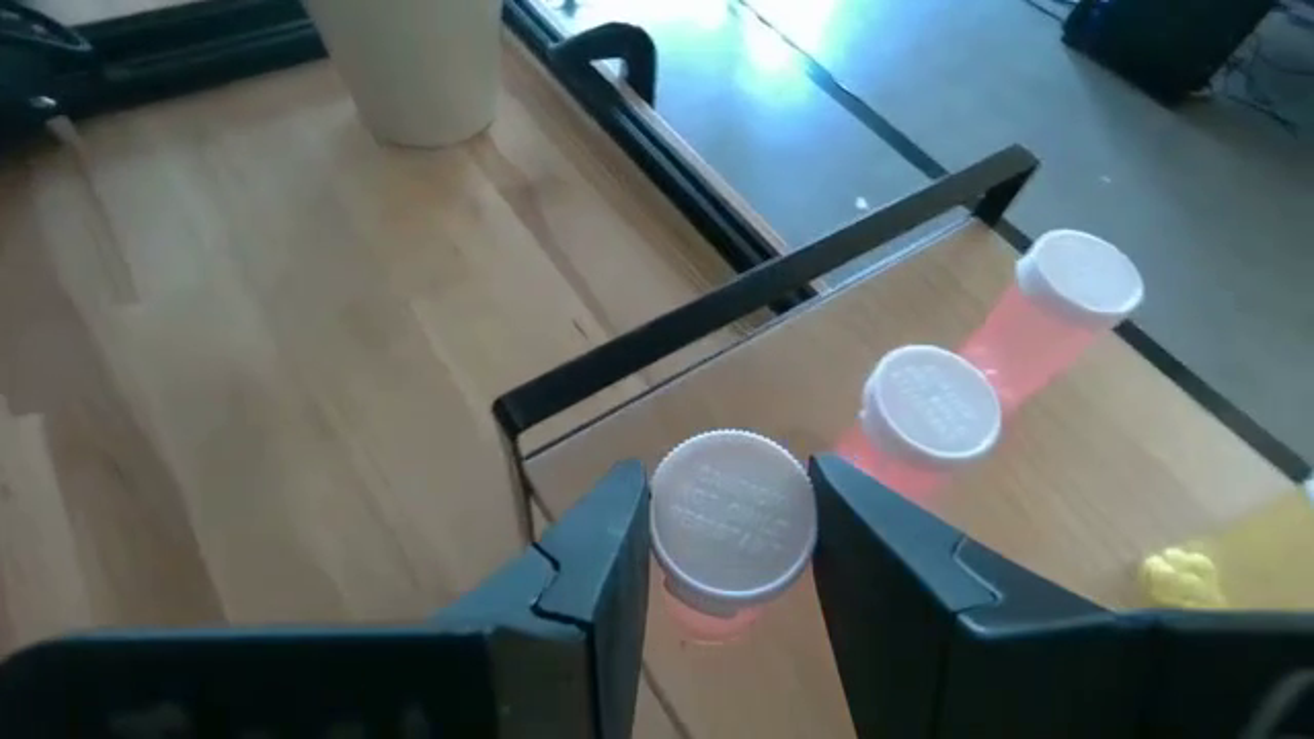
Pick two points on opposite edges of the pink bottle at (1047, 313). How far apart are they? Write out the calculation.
Real size ≈ 2.5 cm
Edge pixels: (1016, 279), (1080, 351)
Apparent size = sqrt((1080 - 1016)^2 + (351 - 279)^2) = 96 px
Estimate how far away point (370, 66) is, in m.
0.407
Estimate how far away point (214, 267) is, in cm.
39.0
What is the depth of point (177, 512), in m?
0.311
